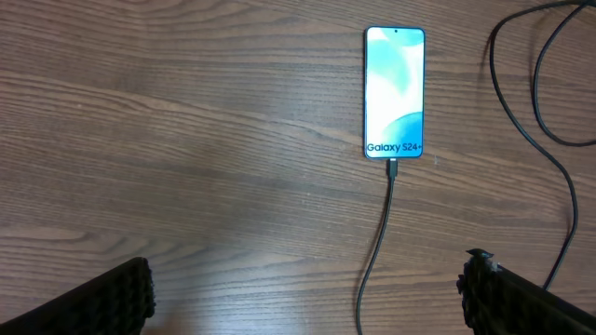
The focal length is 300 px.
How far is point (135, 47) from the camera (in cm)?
32.9
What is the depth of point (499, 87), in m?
0.37
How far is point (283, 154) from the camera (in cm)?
36.2
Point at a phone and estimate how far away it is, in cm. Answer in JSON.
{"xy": [394, 43], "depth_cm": 36.0}
